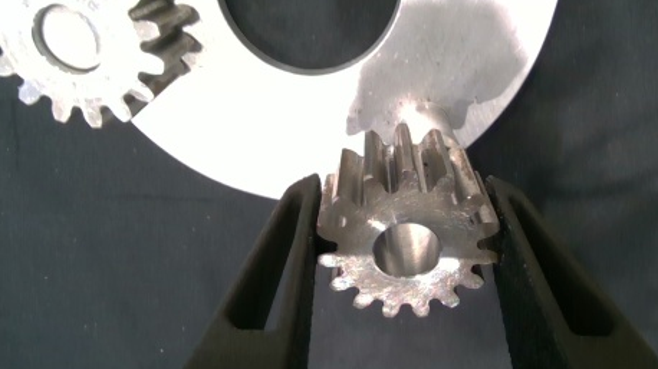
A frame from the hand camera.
Q: What's the distance to the spot at pixel (368, 45) from the camera position in millimetres? Roughly is fine.
A: I'd say 142 mm.
Q: Between the small gear seen at (402, 236) and the round silver plate seen at (477, 35), what's closest to the camera?
A: the small gear
Q: the depth at the spot at pixel (556, 40) in millimetres? Roughly is fine.
A: 140 mm or so.
Q: depth check: the spot at pixel (65, 46) beyond the spot at pixel (536, 240)? (yes/no)
A: Yes.
